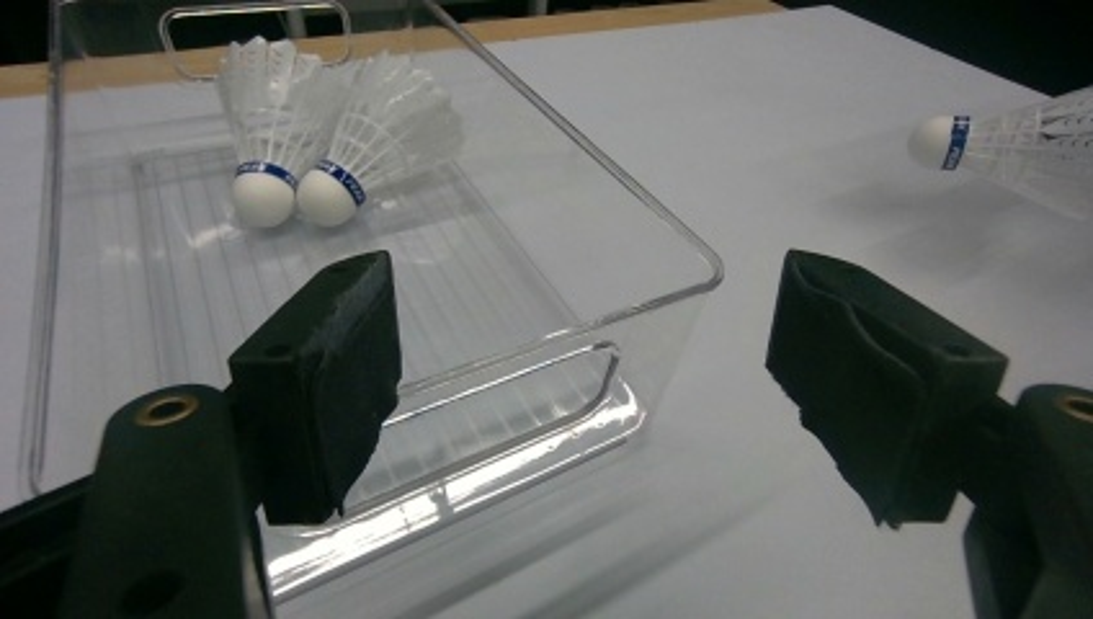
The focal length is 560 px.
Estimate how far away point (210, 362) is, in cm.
20.2
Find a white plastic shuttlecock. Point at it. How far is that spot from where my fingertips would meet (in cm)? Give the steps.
Where the fingertips would meet: at (596, 319), depth ≈ 11.2 cm
White plastic shuttlecock: at (274, 83), depth ≈ 25.1 cm
Ahead = object depth - fingertip depth = 25.1 - 11.2 = 13.9 cm
Right of the fingertips ≈ -13.3 cm
Down from the fingertips ≈ -10.4 cm
Distance = √(ahead² + right² + down²) = √(13.9² + (-13.3)² + (-10.4)²) = 21.9 cm
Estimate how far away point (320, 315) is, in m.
0.08
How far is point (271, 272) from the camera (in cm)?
23.9
